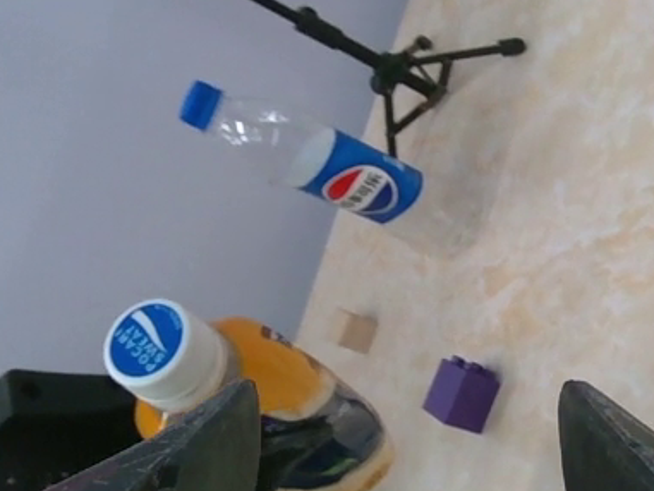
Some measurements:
1. What's the camera depth reading for pixel (0,54)? Roughly is fine.
Approximately 76 centimetres.
2. Checking: how far is pixel (52,273) from my camera right now? Roughly is fine.
Approximately 77 centimetres.
3. What is the depth value of pixel (539,464)? Roughly is fine.
Approximately 43 centimetres.
4. Depth estimate for pixel (248,157), please. Roughly is fine.
Approximately 53 centimetres.
5. Which lies at the greater depth: pixel (414,301) or pixel (332,406)?
Pixel (414,301).
6. Tell me how far into the scene pixel (416,454) sits, measured from the camera. Roughly is fine.
Approximately 55 centimetres.
